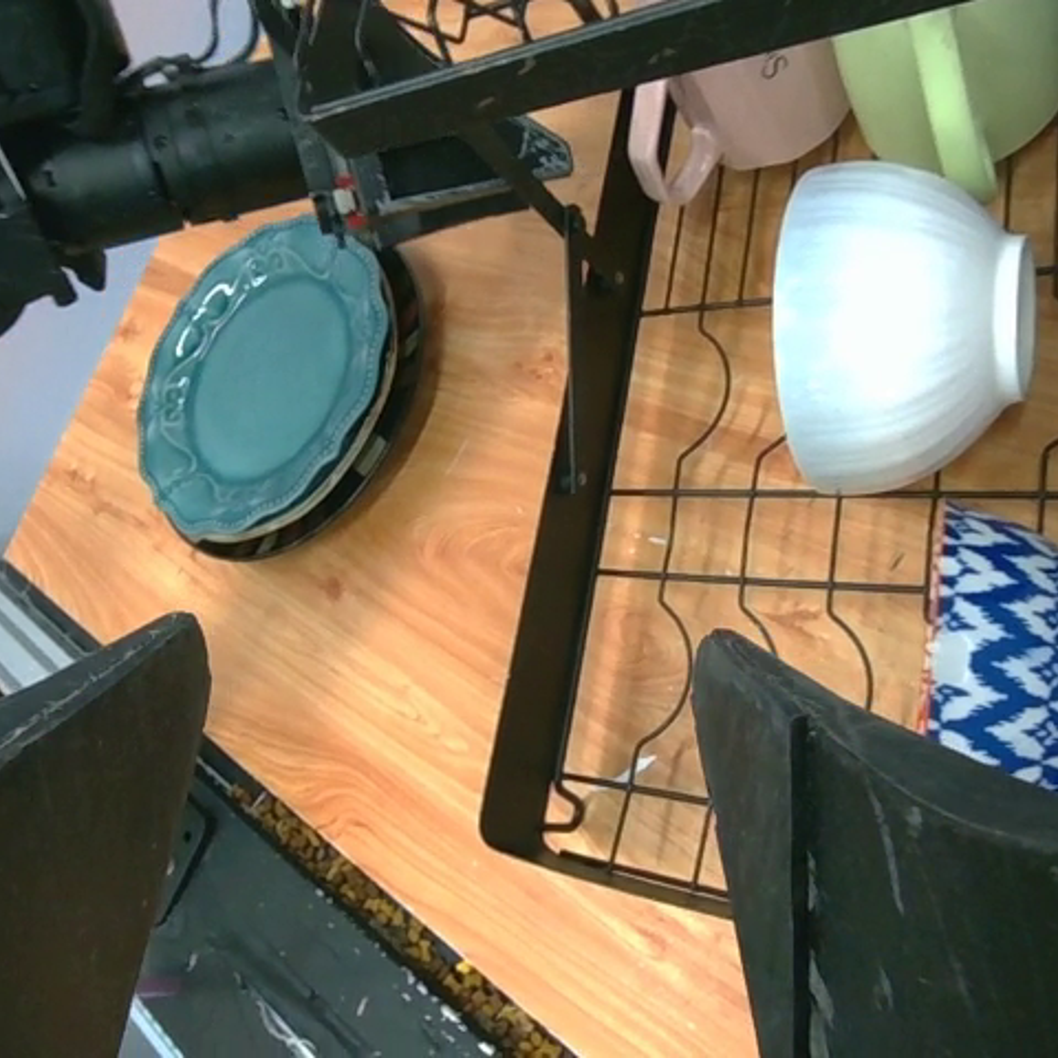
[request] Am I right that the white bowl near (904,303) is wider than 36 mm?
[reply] Yes
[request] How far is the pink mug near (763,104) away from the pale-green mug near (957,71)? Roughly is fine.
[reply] About 109 mm
